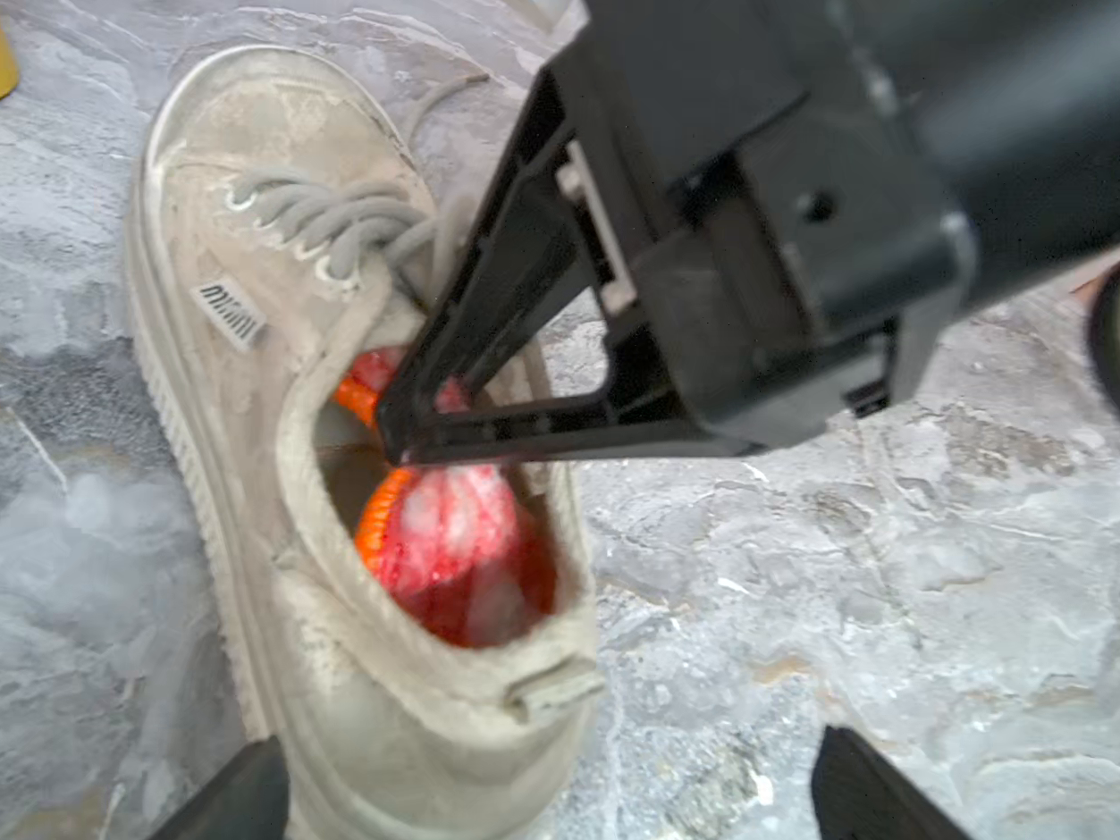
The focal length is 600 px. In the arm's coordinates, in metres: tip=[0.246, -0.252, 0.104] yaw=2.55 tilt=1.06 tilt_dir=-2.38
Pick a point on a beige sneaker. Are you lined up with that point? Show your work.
Beige sneaker: pixel (267, 258)
Where the gripper would land if it went straight down: (433, 783)
Error right in the picture ≈ -0.065 m
Error up in the picture ≈ 0.100 m
Picture right, in the arm's axes = (cos(yaw), sin(yaw)) = (cos(2.55), sin(2.55)) = (-0.830, 0.558)
Picture up, in the arm's axes = (-sin(yaw), cos(yaw)) = (-0.558, -0.830)
Move = error right × picture right + error up × picture up = -0.065 × (-0.830, 0.558) + 0.100 × (-0.558, -0.830) = (-0.002, -0.119) m
New position = tip + move = (0.246, -0.252) + (-0.002, -0.119) = (0.244, -0.371) m
Distance to move = √((-0.002)² + (-0.119)²) = 0.119 m
Lined up (within 0.02 m)? 0.119 ≥ 0.02, so no
